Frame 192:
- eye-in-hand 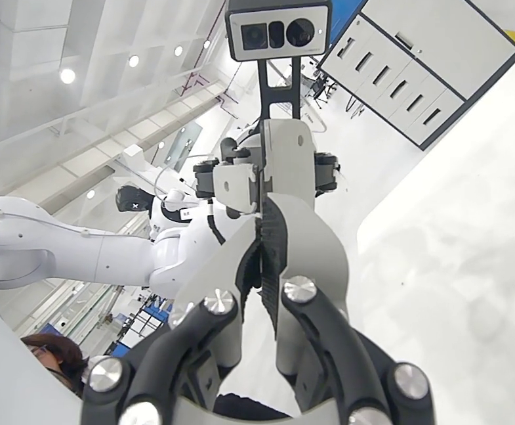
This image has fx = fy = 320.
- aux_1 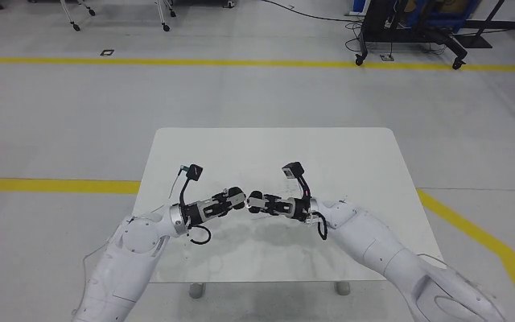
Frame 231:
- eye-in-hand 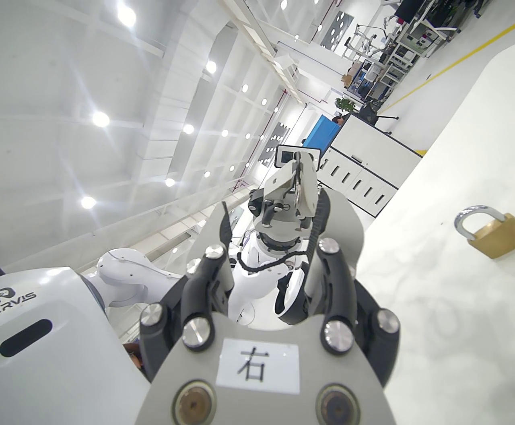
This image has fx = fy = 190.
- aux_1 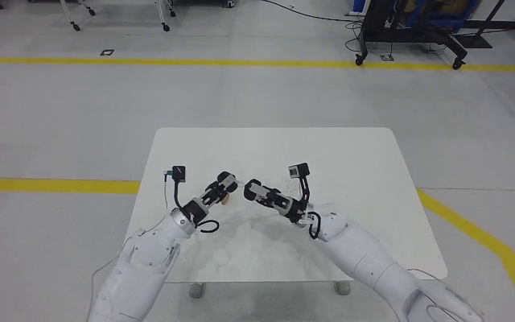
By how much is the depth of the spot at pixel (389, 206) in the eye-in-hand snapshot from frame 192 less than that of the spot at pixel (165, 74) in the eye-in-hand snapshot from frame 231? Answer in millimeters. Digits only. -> 2302
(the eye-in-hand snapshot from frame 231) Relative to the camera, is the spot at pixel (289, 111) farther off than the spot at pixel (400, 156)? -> yes
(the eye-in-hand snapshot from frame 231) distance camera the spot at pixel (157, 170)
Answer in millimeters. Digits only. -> 3786
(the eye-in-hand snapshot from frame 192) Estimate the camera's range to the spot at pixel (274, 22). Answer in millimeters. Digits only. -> 194
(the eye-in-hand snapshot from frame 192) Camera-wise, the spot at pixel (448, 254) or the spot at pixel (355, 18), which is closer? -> spot at pixel (448, 254)
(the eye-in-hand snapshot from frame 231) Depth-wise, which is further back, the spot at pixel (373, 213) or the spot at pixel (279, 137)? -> spot at pixel (279, 137)
